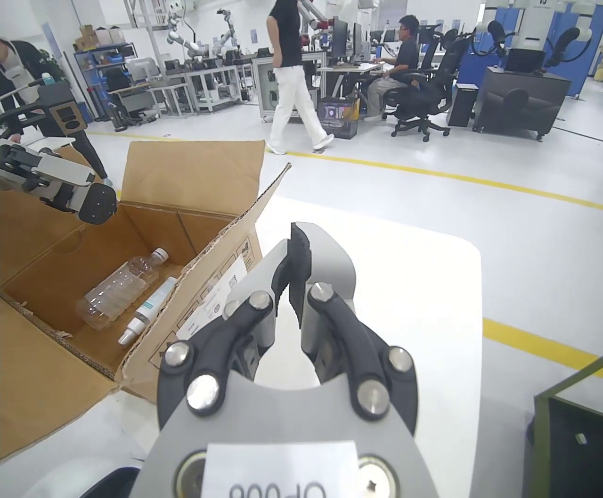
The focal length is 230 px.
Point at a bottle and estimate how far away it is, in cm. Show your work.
Location: (101, 306)
Edges: (113, 272), (135, 299)
Size in pixels = sqrt((135 - 113)^2 + (299 - 272)^2) = 35 px
True size: about 6.1 cm
Distance = focal length * true size / size in pixels = 230 * 6.1 / 35 = 40.1 cm
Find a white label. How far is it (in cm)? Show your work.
Location: (300, 469)
Edges: (204, 469), (358, 469)
Size in pixels = 358 - 204 = 154 px
True size: about 3.3 cm
Distance = focal length * true size / size in pixels = 230 * 3.3 / 154 = 4.9 cm
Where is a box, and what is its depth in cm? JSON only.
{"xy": [187, 196], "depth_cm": 34.8}
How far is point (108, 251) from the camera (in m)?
0.40
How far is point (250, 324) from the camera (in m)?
0.08
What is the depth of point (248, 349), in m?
0.08
